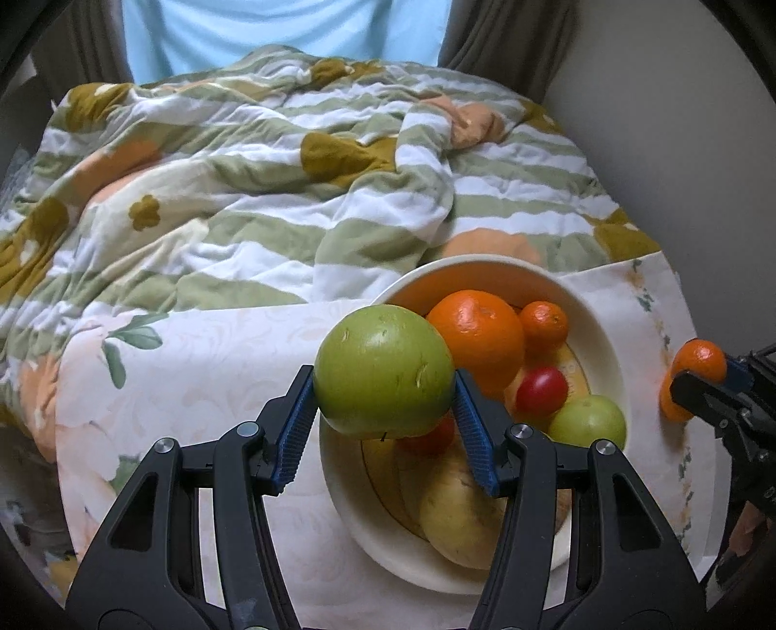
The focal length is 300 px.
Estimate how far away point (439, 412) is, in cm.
9.8
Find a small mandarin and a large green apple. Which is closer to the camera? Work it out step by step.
Small mandarin: at (544, 324), depth ≈ 16.2 cm
Large green apple: at (383, 371), depth ≈ 9.2 cm
Comparison: 9.2 < 16.2
Answer: large green apple
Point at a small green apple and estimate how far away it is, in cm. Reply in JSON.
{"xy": [588, 422], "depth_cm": 12.2}
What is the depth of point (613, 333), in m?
0.210
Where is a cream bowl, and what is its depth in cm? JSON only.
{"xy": [609, 339], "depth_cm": 16.4}
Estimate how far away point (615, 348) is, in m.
0.162
